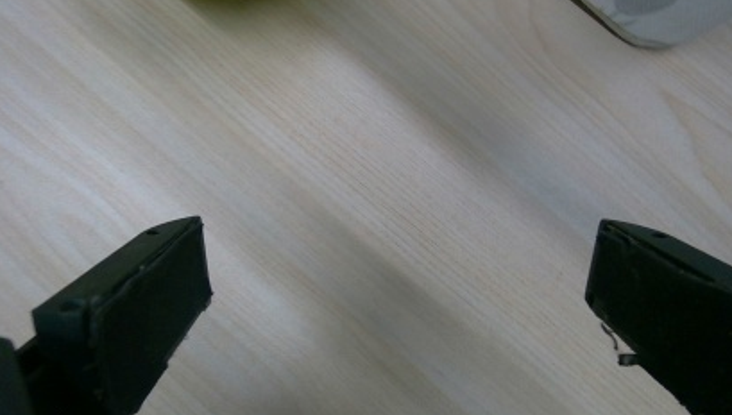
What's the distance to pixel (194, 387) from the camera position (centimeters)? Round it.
approximately 14 centimeters
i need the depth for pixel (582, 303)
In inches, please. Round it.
approximately 6 inches
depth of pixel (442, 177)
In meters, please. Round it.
approximately 0.15 meters
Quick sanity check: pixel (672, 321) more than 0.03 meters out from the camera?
yes
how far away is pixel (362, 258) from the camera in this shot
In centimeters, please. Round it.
approximately 15 centimeters
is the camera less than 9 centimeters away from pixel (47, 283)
no
